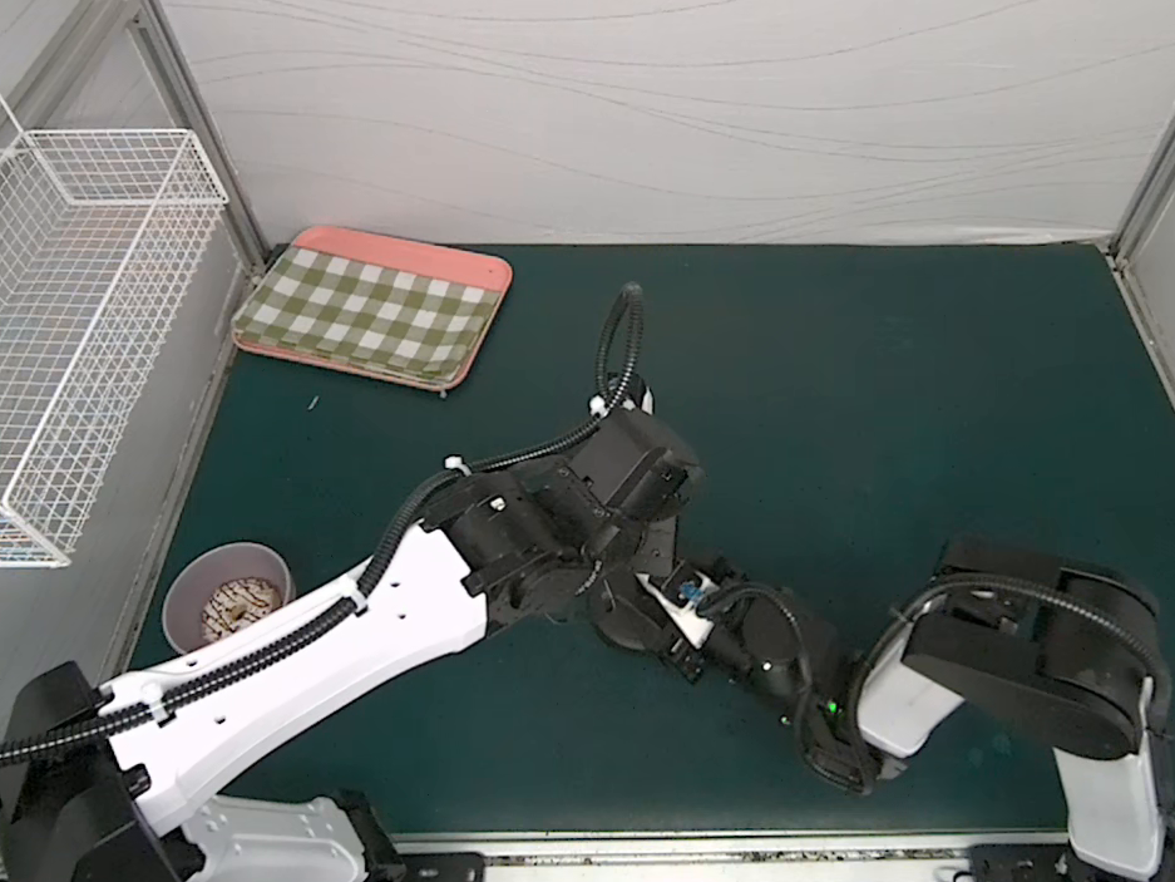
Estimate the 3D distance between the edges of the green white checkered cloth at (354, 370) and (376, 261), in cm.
15.8
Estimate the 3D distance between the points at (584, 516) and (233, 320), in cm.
75.2
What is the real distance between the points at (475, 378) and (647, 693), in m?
0.430
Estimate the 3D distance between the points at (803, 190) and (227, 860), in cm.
94.9
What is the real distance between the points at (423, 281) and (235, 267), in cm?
27.6
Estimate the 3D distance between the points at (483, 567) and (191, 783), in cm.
16.3
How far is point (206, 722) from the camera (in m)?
0.427
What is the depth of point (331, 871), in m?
0.616
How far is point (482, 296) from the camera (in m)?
1.170
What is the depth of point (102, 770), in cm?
46.5
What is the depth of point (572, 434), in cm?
58.7
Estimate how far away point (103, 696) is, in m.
0.424
